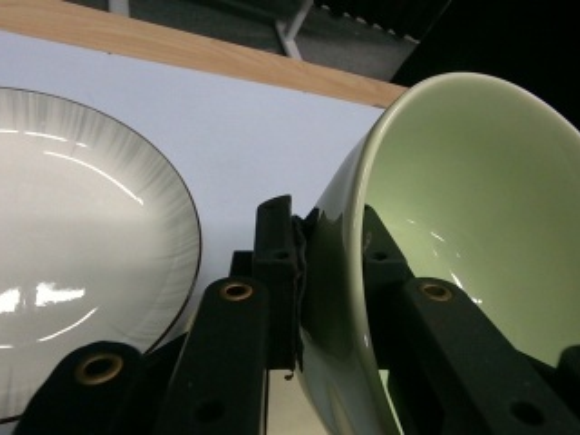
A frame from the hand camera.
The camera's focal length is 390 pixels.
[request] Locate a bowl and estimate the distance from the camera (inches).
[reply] column 506, row 236, 7.1 in
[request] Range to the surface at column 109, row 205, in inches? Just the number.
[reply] 9.1
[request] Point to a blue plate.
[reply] Not found.
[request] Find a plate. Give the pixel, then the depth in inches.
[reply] column 28, row 245, 7.9 in
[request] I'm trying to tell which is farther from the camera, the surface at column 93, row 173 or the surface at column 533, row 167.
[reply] surface at column 93, row 173
